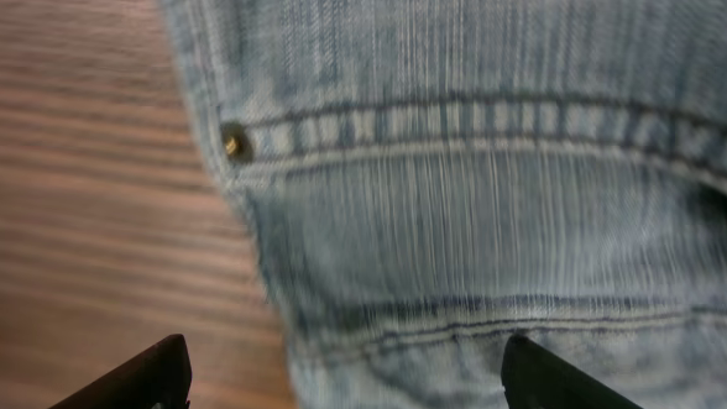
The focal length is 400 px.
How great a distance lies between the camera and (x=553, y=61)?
3.11 inches

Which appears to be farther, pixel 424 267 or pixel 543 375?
pixel 424 267

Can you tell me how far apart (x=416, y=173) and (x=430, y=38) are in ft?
0.094

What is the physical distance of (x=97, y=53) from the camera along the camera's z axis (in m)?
0.092

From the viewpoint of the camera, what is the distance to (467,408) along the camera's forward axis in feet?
0.389

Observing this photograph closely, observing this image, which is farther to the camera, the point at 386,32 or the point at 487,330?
the point at 487,330

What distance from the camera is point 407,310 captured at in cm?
10.7

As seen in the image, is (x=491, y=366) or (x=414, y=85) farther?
(x=491, y=366)

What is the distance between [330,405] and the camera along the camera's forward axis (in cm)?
12.7

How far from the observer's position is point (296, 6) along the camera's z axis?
81mm

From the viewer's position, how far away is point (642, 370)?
0.105 m

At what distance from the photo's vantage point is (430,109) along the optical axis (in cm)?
8.6

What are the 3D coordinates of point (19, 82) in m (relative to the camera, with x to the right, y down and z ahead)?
(-0.086, -0.031, 0.098)

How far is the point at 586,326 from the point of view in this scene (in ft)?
0.337

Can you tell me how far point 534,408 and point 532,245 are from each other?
3.5 cm

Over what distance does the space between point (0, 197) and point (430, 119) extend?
12.5 cm

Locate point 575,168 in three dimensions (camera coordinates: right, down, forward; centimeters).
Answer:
(4.6, -0.8, 8.7)

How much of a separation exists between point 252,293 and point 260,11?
0.074m

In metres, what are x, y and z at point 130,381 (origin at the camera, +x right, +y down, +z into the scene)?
(-0.041, 0.031, 0.068)

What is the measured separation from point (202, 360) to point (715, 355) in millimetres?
144

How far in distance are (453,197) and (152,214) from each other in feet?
0.263
